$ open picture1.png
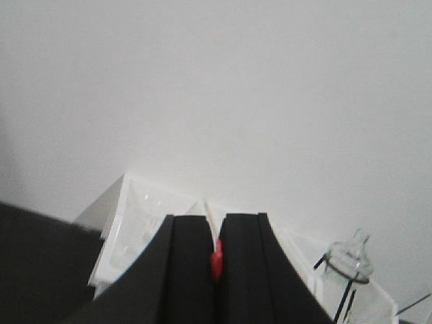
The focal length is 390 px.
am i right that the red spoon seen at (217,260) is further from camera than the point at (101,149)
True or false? False
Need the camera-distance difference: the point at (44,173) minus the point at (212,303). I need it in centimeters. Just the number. 58.0
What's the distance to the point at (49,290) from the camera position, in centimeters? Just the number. 49.9
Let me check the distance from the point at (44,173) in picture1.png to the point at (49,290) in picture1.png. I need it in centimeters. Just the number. 23.4
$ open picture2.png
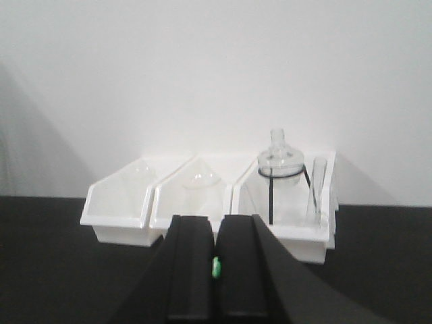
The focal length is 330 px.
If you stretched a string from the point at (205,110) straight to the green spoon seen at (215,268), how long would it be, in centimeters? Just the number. 66.5
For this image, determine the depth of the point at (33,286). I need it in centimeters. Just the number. 56.9
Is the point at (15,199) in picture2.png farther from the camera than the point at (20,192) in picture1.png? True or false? True
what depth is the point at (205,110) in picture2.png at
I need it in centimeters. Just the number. 74.2
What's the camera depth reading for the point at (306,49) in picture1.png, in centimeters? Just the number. 69.9
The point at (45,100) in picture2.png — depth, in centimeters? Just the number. 91.0
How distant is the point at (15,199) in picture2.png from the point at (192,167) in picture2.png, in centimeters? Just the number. 65.9
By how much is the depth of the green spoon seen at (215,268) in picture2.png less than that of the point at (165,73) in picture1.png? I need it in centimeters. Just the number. 57.4
